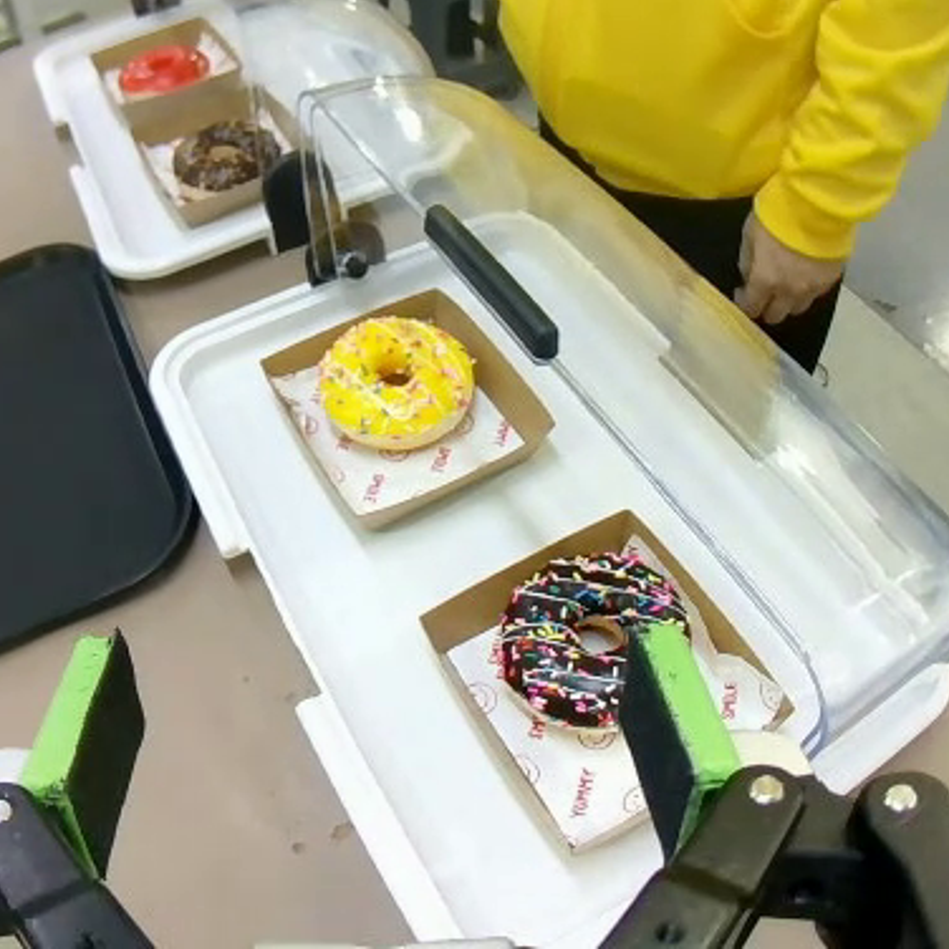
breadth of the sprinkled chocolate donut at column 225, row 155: 3.5 in.
